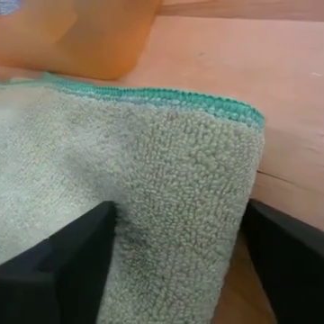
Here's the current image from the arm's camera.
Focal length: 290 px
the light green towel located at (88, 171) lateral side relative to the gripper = left
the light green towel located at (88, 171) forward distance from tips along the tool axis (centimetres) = 1.6
